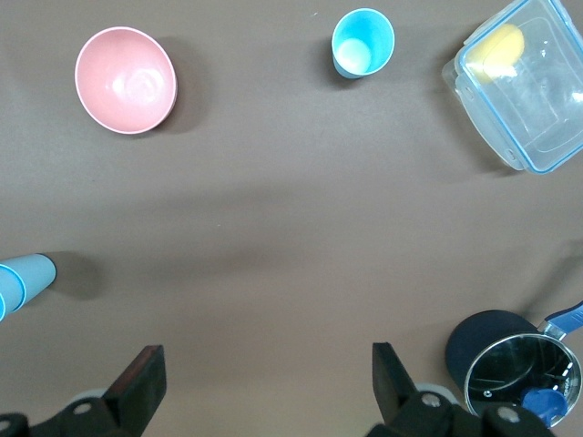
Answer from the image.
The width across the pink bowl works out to 13.0 centimeters.
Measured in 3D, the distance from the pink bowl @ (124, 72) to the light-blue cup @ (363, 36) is 34.0 centimeters.
